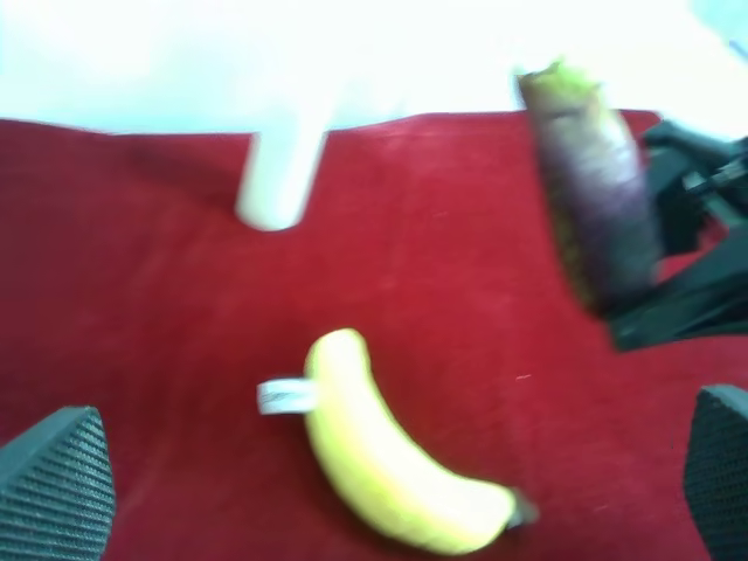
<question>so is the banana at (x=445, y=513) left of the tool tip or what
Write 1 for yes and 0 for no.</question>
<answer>0</answer>
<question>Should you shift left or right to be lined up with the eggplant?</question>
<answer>right</answer>
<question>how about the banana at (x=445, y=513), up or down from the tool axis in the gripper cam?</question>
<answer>down</answer>
